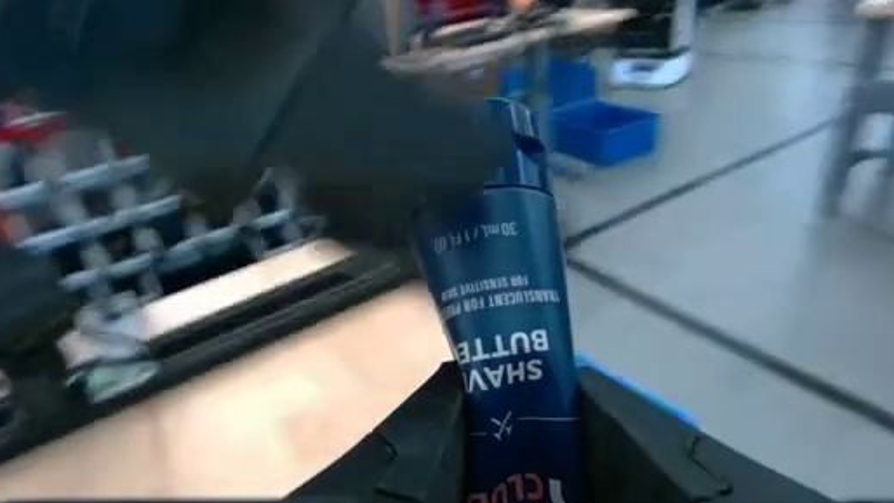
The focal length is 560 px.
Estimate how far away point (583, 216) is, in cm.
263.7
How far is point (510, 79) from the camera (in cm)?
334.9
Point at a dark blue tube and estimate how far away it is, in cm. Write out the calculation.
Position in the image: (487, 239)
Edge pixels: (456, 358), (571, 344)
Size in pixels = sqrt((571 - 456)^2 + (358 - 344)^2) = 116 px
Physical size: about 1.9 cm
Depth = focal length * physical size / size in pixels = 560 * 1.9 / 116 = 9.2 cm
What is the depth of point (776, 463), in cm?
136.9
